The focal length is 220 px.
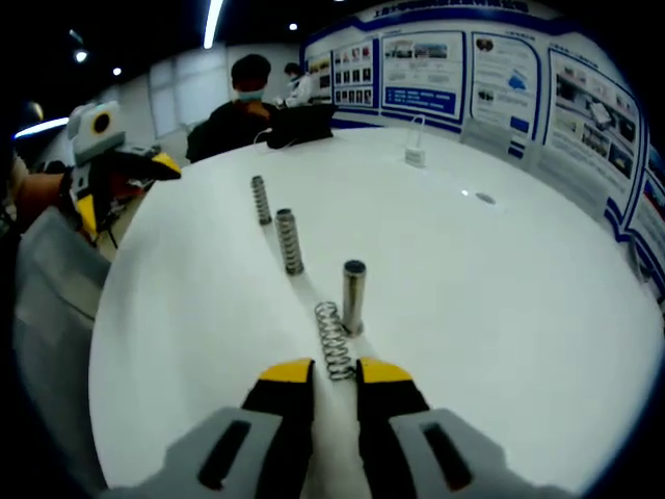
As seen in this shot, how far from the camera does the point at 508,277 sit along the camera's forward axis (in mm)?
171

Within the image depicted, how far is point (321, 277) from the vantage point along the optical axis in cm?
18.0

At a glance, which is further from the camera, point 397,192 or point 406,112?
point 406,112

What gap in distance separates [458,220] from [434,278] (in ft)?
0.40

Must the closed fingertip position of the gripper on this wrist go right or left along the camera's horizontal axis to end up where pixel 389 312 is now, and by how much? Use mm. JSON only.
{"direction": "right", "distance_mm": 34}

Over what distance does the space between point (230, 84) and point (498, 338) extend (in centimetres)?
486.0

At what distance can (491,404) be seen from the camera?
0.09 m

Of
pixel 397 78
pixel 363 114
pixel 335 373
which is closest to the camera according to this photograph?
pixel 335 373

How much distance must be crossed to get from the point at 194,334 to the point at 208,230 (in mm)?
152

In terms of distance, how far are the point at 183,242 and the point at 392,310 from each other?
9.74 inches

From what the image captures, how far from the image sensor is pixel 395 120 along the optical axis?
229.0 cm

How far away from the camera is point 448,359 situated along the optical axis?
119 millimetres

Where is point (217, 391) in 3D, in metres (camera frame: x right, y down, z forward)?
(-0.074, 0.083, 0.103)

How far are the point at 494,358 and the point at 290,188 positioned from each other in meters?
0.33

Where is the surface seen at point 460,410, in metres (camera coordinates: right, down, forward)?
(0.074, 0.091, 0.091)

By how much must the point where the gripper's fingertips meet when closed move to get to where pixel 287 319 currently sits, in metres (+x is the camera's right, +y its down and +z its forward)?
(-0.039, -0.018, 0.022)

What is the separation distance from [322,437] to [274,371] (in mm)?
48

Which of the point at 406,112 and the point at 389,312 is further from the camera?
the point at 406,112

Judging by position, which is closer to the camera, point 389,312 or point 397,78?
point 389,312

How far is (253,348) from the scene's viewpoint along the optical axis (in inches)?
5.08

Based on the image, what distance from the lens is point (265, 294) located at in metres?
0.17

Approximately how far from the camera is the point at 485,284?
0.545ft

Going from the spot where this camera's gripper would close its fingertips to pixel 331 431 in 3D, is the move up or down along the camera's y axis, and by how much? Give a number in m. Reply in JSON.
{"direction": "down", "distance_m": 0.032}

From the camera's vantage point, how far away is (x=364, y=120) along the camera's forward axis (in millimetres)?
2737

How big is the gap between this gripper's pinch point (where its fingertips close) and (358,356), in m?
0.01

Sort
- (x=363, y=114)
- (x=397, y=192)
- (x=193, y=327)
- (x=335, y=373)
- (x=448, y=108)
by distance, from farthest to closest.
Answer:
(x=363, y=114) > (x=448, y=108) > (x=397, y=192) > (x=193, y=327) > (x=335, y=373)

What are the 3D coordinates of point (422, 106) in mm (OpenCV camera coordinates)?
(950, -1672, 1864)
